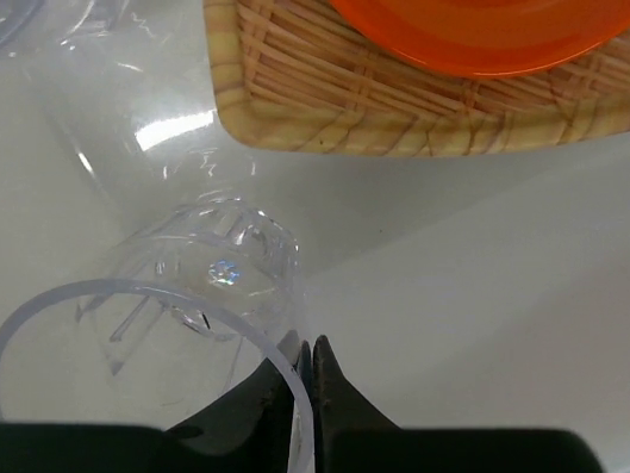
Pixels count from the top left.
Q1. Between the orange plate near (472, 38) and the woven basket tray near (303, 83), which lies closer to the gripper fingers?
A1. woven basket tray

